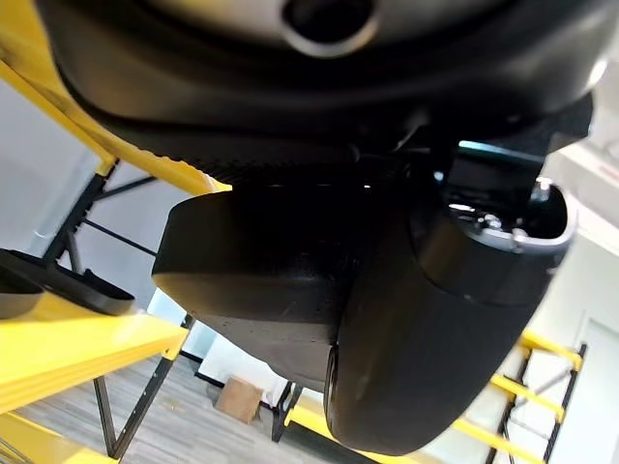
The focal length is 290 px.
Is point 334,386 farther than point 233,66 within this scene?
Yes

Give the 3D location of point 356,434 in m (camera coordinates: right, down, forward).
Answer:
(0.010, 0.061, 0.094)

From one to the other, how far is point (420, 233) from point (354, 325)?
3.1 centimetres

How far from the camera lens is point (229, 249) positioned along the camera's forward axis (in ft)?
0.293

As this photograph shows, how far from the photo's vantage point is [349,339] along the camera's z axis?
76mm

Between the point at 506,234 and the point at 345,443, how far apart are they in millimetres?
91

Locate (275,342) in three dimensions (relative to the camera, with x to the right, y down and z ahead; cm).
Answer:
(-1.8, 3.6, 10.7)

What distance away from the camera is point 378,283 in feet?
0.214

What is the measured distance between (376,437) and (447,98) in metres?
0.095

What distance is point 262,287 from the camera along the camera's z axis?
85 mm

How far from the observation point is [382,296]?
0.064 metres

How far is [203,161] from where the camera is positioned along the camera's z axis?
6.6cm

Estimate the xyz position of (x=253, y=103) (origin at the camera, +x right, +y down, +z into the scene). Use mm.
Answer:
(-13, -26, 55)

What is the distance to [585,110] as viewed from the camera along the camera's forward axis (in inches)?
2.07

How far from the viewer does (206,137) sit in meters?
0.060

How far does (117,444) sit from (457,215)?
3.913 feet

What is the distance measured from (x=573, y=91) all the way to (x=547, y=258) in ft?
0.094

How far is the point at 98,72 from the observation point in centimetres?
5.3

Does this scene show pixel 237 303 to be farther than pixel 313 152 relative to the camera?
Yes
